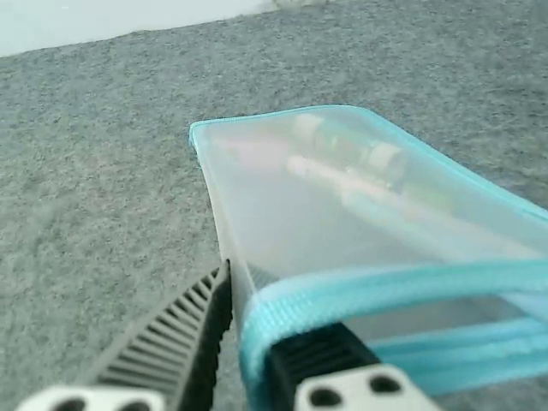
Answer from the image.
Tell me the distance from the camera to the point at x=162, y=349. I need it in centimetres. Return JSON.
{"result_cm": 8.8}

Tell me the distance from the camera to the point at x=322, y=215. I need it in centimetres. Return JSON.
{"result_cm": 20.4}

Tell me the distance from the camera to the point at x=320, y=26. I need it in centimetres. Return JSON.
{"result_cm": 34.9}

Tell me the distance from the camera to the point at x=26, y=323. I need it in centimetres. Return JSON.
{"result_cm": 20.4}

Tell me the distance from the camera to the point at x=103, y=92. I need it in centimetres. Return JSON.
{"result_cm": 31.5}

